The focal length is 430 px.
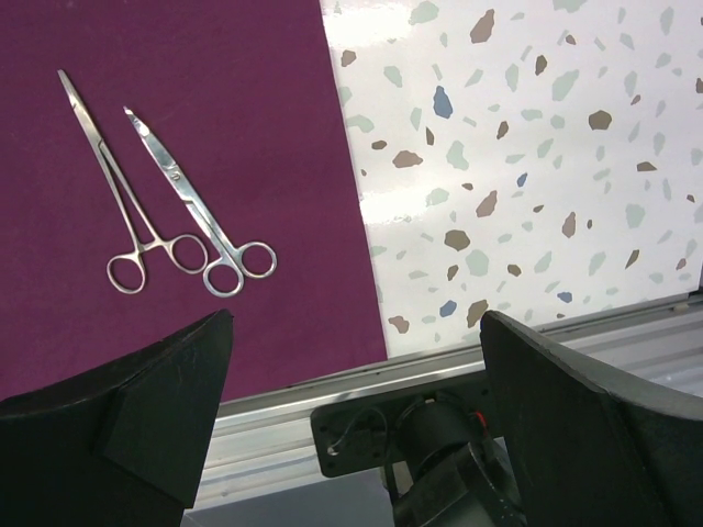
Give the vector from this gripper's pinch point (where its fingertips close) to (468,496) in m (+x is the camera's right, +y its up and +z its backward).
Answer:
(0.064, -0.113, -0.099)

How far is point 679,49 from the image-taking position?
0.31 m

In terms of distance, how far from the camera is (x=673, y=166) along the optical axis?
0.34 metres

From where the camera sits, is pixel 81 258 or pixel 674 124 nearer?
pixel 81 258

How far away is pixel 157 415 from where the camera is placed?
9.5 centimetres

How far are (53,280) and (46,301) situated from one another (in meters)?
0.02

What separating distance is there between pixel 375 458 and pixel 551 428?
31.2 cm

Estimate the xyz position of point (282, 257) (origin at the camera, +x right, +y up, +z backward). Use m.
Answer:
(-0.055, 0.009, -0.309)

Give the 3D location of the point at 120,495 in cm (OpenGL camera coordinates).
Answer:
(-4.5, -4.2, -8.0)

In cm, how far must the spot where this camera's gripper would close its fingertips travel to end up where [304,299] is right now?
17.8

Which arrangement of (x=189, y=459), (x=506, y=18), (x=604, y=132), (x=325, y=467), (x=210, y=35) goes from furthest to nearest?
(x=325, y=467), (x=604, y=132), (x=506, y=18), (x=210, y=35), (x=189, y=459)

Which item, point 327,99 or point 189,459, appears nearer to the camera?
point 189,459

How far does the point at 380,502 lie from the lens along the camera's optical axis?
0.41 metres

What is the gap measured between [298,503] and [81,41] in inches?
15.20

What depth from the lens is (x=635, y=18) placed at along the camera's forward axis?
11.64 inches

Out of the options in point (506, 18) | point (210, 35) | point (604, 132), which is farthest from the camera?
point (604, 132)

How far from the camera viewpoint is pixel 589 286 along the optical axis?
36.6 cm

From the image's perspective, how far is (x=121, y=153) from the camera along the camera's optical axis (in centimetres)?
26.8

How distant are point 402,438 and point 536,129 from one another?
25.8cm

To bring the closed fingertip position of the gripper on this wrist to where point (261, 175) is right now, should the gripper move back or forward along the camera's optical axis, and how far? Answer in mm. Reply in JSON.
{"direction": "forward", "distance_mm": 138}

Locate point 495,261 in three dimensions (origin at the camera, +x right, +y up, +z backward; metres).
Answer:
(0.108, 0.007, -0.343)

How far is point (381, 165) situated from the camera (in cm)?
30.1

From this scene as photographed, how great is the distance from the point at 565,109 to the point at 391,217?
0.15 metres

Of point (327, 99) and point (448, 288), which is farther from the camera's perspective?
point (448, 288)

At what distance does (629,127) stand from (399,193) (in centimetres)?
18.4

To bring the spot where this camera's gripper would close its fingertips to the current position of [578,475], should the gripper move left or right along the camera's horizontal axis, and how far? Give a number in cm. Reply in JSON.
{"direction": "right", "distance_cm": 4.4}

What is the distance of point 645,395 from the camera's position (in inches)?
2.94
